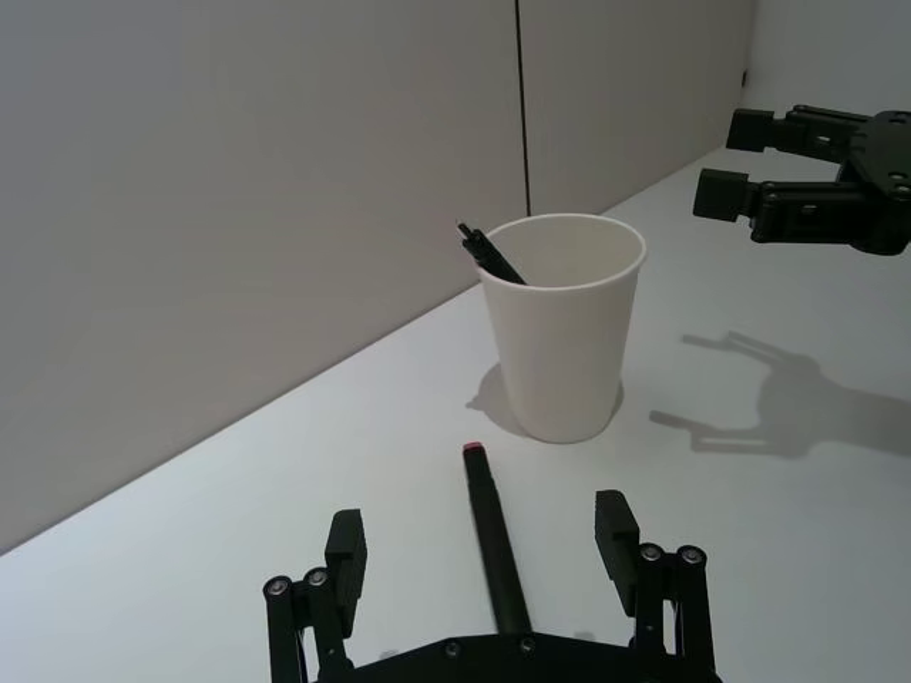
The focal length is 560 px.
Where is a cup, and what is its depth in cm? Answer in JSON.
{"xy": [558, 327], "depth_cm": 26.7}
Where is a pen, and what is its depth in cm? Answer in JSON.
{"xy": [491, 534], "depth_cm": 26.5}
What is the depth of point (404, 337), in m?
0.43
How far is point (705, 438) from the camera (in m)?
0.32
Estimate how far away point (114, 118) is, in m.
0.27
